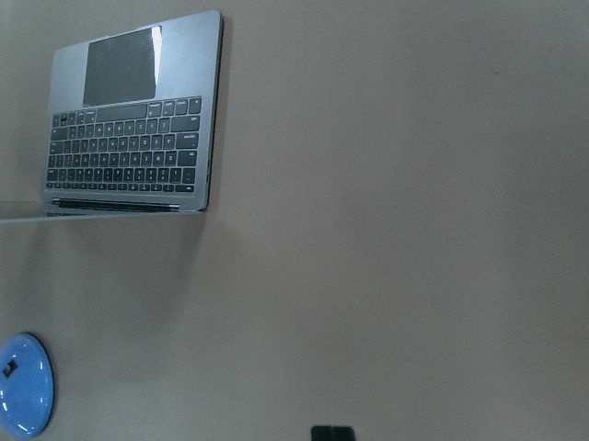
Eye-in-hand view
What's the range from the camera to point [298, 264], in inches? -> The camera is 15.3in from point [298, 264].
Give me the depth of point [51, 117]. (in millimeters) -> Its depth is about 590mm.
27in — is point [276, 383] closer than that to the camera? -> Yep
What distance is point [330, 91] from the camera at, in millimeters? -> About 383mm.
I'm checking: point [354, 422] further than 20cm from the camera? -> Yep
